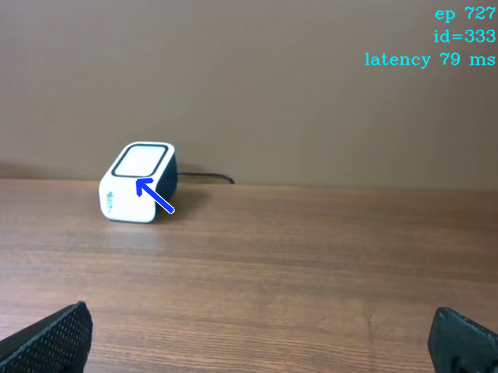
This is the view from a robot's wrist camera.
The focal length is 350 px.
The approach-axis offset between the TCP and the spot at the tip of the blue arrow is 0.393 m.
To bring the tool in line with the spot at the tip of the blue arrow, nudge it left.
